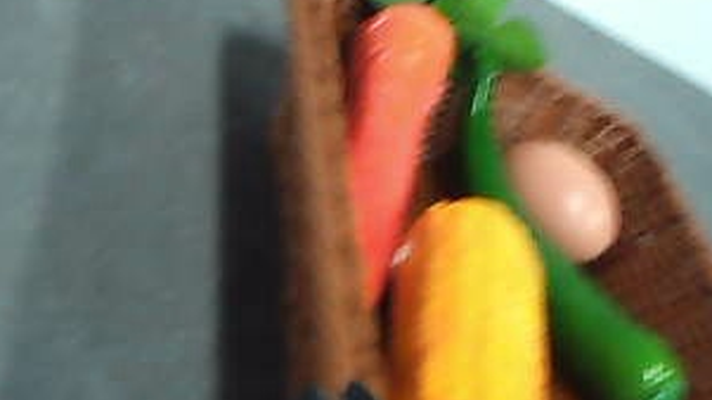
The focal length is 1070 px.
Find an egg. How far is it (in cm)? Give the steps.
Position in the image: (566, 197)
Opposite edges: (528, 139), (609, 247)
Span in pixels = sqrt((609 - 528)**2 + (247 - 139)**2) = 135 px
Physical span ~ 5.7 cm
Distance = focal length * physical span / span in pixels = 1070 * 5.7 / 135 = 45.2 cm
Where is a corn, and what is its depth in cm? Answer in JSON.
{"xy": [469, 353], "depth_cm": 30.0}
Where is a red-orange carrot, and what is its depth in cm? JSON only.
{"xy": [393, 131], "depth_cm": 38.8}
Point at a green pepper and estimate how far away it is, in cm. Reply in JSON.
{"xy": [602, 332], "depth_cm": 38.8}
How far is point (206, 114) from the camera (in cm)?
42.7
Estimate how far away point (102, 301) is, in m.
0.317
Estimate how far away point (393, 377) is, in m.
0.310
